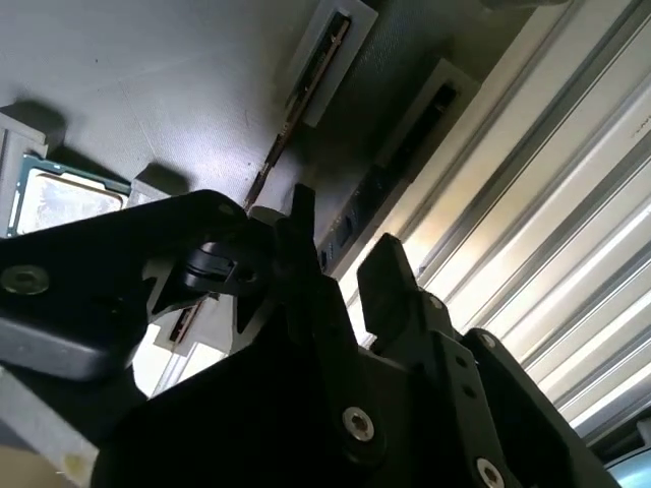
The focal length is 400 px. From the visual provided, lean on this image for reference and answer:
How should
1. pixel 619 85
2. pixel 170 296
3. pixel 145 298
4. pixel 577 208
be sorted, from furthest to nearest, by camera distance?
pixel 577 208 → pixel 619 85 → pixel 170 296 → pixel 145 298

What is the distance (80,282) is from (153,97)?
89 mm

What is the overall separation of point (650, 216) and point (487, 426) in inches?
5.90

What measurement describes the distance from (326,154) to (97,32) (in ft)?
0.272

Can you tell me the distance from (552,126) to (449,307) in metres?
0.089

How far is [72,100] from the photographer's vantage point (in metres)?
0.136

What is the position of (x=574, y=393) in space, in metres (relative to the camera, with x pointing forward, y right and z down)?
(0.222, 0.139, 0.084)

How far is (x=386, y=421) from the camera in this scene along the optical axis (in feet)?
0.241

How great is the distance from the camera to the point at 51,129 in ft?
0.446

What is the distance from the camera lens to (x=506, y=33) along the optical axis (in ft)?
0.420

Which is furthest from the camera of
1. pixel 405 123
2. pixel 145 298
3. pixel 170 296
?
pixel 405 123

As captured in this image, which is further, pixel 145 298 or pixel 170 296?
pixel 170 296

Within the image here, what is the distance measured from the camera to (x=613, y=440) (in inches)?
9.38

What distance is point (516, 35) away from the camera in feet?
0.424

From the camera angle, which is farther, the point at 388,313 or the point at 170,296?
the point at 388,313

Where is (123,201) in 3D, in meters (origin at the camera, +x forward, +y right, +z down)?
(0.151, -0.076, -0.016)

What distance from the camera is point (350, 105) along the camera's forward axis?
0.451 ft

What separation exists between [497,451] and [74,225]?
0.090 meters

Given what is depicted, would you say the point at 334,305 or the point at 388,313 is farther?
the point at 388,313

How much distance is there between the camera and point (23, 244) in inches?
2.78

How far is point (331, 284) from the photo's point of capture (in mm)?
98

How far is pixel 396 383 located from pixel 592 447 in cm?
23.8

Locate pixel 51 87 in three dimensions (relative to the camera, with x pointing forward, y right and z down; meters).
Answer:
(0.134, -0.092, -0.053)
